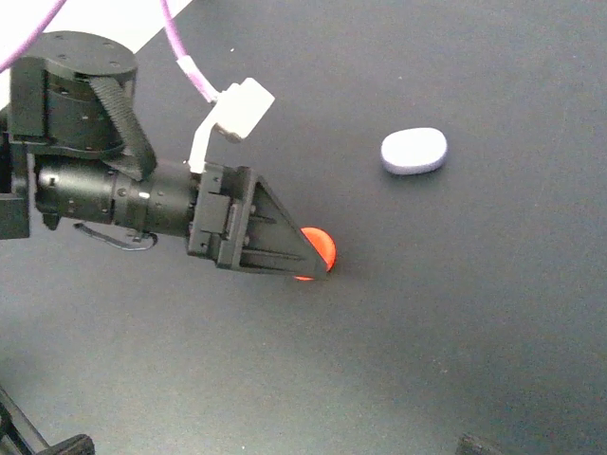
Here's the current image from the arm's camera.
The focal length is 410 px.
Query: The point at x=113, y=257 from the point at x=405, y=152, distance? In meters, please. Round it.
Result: 0.33 meters
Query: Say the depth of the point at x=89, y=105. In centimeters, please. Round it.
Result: 22 centimeters
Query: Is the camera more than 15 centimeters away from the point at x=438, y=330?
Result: yes
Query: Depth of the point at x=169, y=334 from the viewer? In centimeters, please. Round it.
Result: 37 centimeters
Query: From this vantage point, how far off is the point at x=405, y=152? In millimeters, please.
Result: 401 millimeters
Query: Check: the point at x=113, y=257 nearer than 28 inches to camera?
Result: yes
